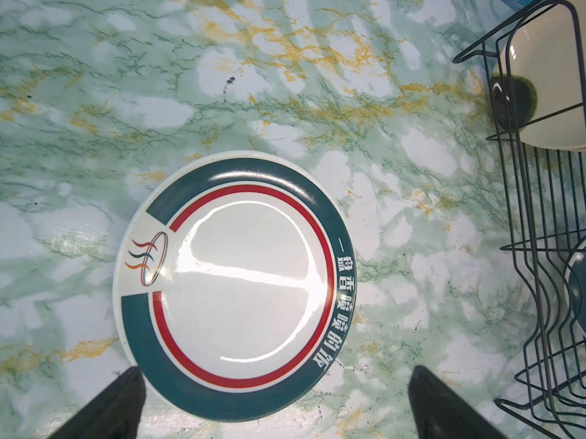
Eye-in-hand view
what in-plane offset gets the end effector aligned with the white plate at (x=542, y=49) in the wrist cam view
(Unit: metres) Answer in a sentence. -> The gripper is lined up with the white plate at (x=542, y=49) once it moves 0.304 m right and 0.119 m up.
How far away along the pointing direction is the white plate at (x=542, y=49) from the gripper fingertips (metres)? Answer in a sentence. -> The gripper's remaining advance to be level with the white plate at (x=542, y=49) is 0.292 m.
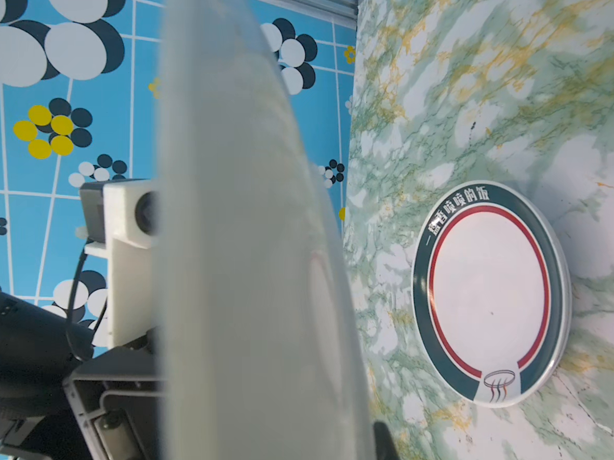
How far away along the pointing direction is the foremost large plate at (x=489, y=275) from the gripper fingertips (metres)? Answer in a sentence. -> The gripper's remaining advance to be level with the foremost large plate at (x=489, y=275) is 0.206 m.
